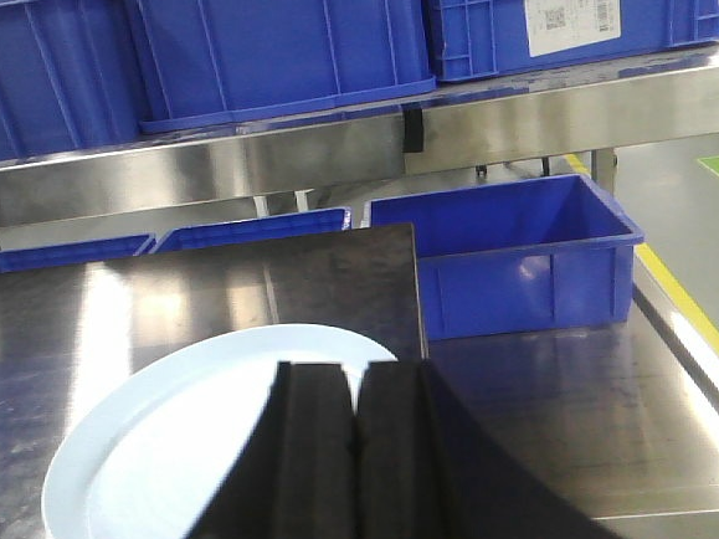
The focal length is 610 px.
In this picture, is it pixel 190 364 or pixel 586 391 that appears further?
pixel 586 391

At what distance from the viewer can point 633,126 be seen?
0.526 meters

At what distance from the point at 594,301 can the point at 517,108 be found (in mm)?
691

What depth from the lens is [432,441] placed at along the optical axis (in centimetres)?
9.4

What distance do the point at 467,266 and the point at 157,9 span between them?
0.651 m

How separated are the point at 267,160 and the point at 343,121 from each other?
78mm

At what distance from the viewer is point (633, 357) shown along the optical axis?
1.035 metres

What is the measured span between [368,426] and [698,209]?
101.97 inches

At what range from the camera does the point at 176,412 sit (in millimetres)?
359

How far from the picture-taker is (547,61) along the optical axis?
0.716 meters

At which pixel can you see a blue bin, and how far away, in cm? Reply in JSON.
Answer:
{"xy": [514, 252], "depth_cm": 108.1}

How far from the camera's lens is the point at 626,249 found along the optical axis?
1.071 m

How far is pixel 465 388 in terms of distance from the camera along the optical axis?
1.044 meters

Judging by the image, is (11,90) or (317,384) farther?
(11,90)

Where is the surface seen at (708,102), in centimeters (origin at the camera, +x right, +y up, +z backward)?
(28.5, 13.7, -50.9)

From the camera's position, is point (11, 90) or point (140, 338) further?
point (11, 90)

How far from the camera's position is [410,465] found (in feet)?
0.299

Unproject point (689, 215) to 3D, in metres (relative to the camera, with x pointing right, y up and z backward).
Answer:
(1.218, 0.201, -2.316)
